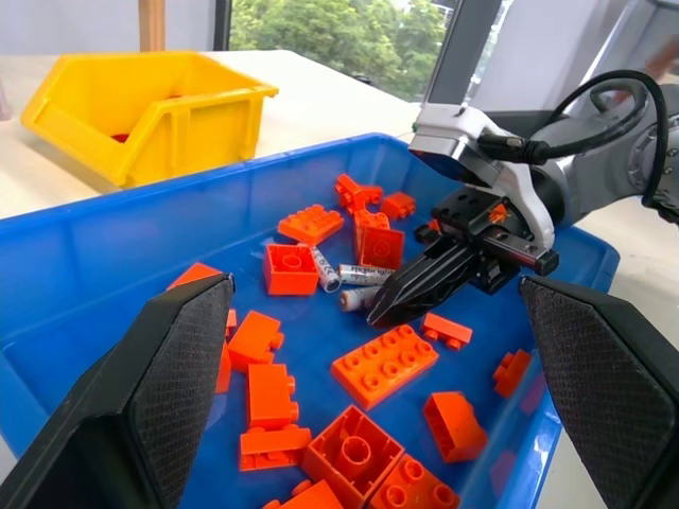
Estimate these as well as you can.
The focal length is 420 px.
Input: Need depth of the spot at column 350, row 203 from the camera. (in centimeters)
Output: 35.8
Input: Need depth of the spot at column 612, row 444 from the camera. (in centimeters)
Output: 6.8
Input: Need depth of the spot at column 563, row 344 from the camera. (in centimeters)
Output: 8.4
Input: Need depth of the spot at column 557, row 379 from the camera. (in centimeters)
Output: 8.6
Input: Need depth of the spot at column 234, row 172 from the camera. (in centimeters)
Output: 27.0
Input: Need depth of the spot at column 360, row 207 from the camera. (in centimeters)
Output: 35.9
